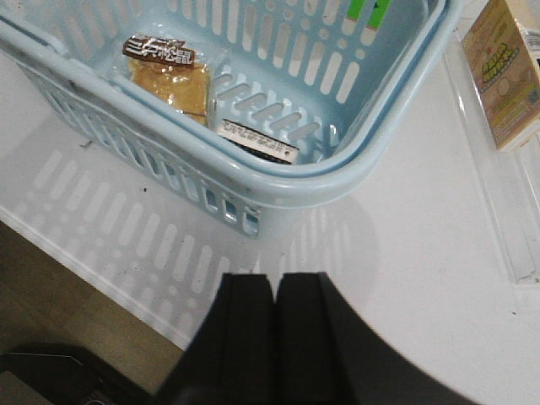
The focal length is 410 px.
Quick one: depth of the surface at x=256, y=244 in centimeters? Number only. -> 38.5
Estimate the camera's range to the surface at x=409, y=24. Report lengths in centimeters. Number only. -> 31.2
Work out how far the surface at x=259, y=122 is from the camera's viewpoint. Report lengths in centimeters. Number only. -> 43.6
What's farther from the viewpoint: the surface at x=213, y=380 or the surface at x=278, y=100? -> surface at x=278, y=100
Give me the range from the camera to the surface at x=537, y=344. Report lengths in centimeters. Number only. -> 37.2
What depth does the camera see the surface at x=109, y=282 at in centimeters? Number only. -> 35.8
